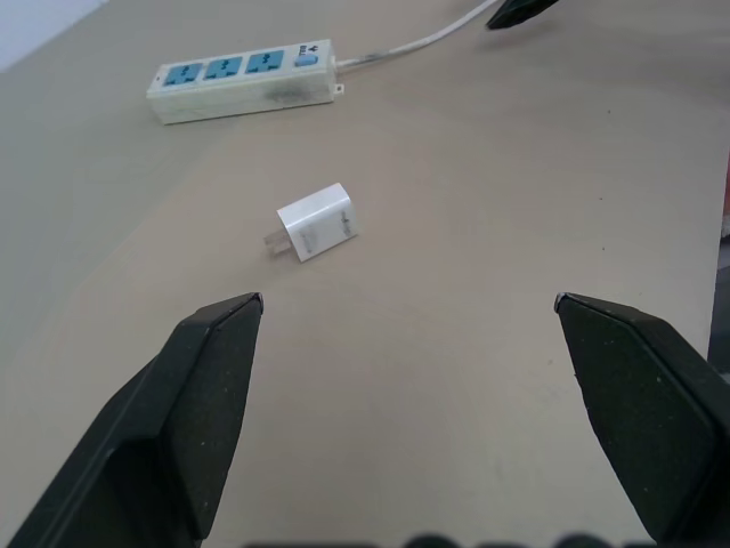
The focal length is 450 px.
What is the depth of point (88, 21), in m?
0.603
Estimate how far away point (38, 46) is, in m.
0.563
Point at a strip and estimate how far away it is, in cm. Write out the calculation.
Location: (241, 80)
Endpoints: (319, 40), (331, 102)
Apparent span = √((331 - 319)² + (102 - 40)²) = 63 px
True span ≈ 5.8 cm
Depth = focal length × true span / apparent span = 450 × 5.8 / 63 = 41.4 cm
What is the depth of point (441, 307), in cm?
25.6
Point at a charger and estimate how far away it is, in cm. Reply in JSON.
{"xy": [317, 223], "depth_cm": 27.6}
